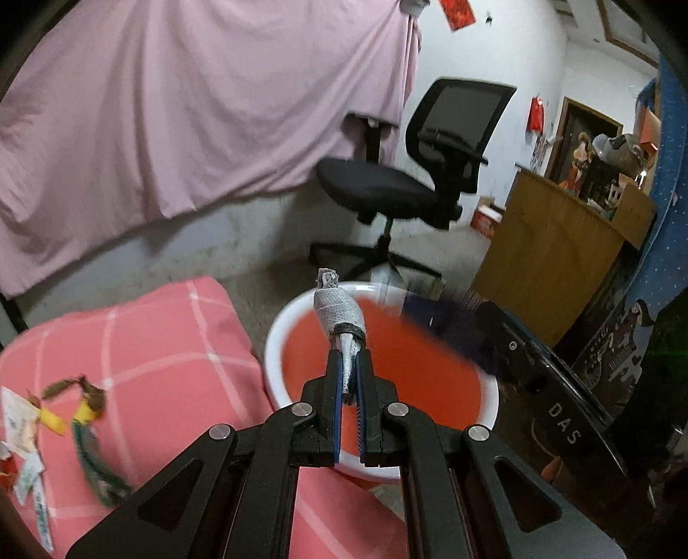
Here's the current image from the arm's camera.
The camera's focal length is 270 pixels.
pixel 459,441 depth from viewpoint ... 6.3 cm
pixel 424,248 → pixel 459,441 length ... 163.7 cm
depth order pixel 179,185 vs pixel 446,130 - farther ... pixel 446,130
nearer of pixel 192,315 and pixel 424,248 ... pixel 192,315
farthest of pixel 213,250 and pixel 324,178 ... pixel 213,250
